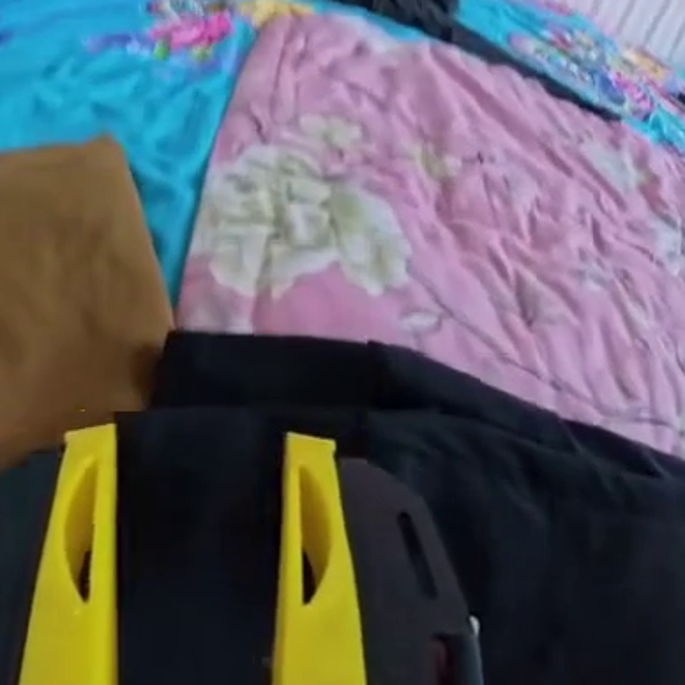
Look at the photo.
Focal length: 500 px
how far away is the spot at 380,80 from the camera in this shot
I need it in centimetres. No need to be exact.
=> Somewhere near 64 cm.
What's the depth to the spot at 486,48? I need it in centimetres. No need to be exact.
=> The spot at 486,48 sits about 89 cm away.
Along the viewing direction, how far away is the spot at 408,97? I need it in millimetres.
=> 626 mm or so.
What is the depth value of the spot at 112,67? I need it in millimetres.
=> The depth is 534 mm.
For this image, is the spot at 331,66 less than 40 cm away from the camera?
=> No
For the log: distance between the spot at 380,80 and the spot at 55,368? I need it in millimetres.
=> That's roughly 582 mm.
